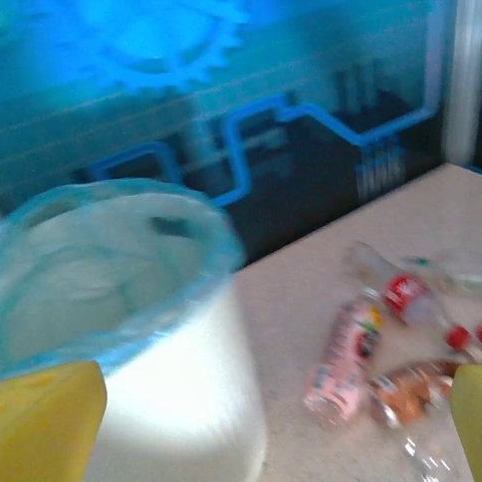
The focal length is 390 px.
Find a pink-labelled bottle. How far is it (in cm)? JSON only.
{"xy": [335, 382], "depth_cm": 46.5}
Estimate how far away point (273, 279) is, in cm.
73.0
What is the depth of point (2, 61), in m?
0.464
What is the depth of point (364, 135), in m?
0.797
